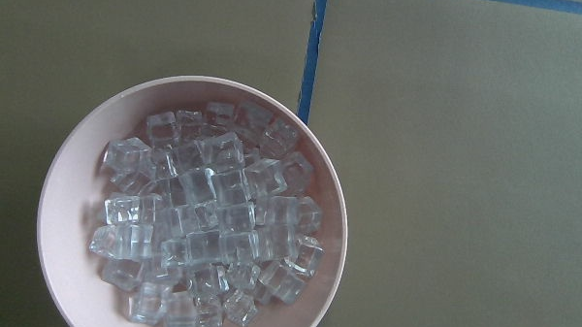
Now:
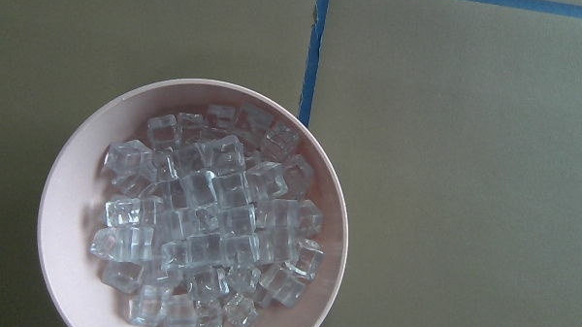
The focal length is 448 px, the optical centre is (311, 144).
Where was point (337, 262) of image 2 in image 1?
[336, 259]
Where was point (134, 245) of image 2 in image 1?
[133, 242]
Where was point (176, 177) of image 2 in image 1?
[175, 174]
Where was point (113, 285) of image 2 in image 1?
[113, 283]
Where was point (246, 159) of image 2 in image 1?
[246, 156]
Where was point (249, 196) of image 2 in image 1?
[249, 193]
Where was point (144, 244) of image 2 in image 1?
[143, 241]
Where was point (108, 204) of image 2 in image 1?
[107, 202]
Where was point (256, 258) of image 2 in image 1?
[256, 255]
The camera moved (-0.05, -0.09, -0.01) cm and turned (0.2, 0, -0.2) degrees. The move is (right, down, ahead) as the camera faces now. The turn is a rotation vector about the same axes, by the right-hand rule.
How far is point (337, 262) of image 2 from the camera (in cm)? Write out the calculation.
Same point in image 1: (336, 259)
Lens distortion: small
Corrected for the turn = (336, 259) rotated by (-0.2, 0, 0.2) degrees = (336, 261)
Disparity in x = 336 - 337 = -1 px, too small to triangulate
Depth by eye ≈ 31.2 cm
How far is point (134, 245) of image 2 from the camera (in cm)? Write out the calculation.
Same point in image 1: (133, 242)
Lens distortion: small
Corrected for the turn = (133, 242) rotated by (-0.2, 0, 0.2) degrees = (133, 243)
Disparity in y = 243 - 245 = -2 px, too small to triangulate
Depth by eye ≈ 33.0 cm
